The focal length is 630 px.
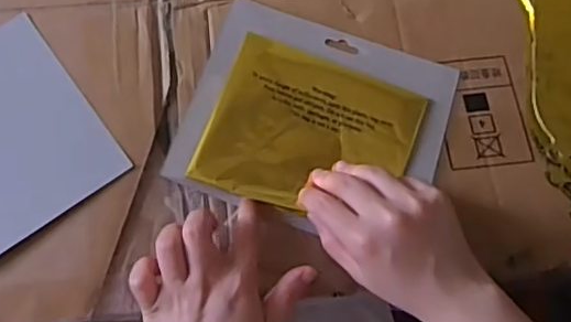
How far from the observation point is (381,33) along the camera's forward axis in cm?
53.0

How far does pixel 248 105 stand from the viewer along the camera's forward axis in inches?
19.19

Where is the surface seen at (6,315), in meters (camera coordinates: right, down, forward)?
(-0.195, 0.107, 0.445)

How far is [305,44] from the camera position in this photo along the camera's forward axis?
1.689 feet

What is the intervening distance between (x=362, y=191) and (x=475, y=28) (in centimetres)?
20.0

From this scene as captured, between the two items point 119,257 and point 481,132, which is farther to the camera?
point 481,132

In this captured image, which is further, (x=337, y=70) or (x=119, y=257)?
(x=337, y=70)

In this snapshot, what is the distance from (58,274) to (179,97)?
0.519 feet

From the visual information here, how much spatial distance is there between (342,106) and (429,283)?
15.3 cm

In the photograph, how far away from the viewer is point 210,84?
0.50 metres

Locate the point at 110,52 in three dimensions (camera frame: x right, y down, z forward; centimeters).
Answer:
(-14.3, -8.9, 50.5)

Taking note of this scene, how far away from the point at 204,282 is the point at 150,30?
0.22 metres

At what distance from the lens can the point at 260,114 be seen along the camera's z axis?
19.20 inches

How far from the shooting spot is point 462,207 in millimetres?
493

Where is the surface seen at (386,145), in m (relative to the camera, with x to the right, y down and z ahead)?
(0.078, -0.013, 0.498)

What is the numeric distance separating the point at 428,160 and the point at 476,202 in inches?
1.83

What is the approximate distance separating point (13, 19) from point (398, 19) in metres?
0.32

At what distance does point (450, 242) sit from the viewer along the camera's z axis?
424 millimetres

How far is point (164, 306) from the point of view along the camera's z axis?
42.5cm

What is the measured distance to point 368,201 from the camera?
427 mm
